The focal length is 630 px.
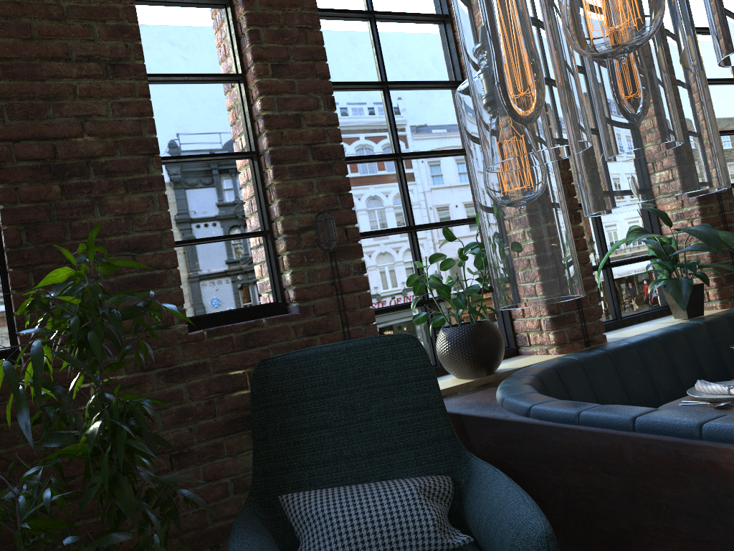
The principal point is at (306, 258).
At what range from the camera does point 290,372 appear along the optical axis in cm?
207

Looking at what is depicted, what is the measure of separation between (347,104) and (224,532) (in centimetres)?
183

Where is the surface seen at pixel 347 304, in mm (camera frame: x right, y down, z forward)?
(152, 171, 2384)

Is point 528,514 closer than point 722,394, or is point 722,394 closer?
point 528,514

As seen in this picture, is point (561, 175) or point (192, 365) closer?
point (192, 365)

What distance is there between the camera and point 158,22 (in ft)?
7.79

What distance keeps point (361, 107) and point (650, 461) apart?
6.24ft

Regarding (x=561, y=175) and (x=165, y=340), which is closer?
(x=165, y=340)

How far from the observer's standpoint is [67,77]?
2060mm

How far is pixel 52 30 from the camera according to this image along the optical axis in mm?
2061

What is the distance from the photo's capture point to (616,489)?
1605mm

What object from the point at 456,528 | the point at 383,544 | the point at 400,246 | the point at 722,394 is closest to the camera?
the point at 383,544

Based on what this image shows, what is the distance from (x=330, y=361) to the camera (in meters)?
2.07

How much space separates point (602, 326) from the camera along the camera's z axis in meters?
2.94

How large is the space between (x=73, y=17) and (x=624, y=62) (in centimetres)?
210

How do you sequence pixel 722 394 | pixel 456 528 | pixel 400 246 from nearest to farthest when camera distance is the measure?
pixel 456 528
pixel 722 394
pixel 400 246

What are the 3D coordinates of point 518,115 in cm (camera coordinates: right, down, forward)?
(16, -11, 47)

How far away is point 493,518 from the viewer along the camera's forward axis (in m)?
1.60

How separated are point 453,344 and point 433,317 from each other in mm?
317

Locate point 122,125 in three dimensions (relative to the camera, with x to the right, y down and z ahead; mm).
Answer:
(-618, -446, 2115)

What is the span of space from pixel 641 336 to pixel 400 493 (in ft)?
5.57

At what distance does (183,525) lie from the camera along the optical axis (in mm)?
2022

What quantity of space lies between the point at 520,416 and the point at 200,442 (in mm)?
1024
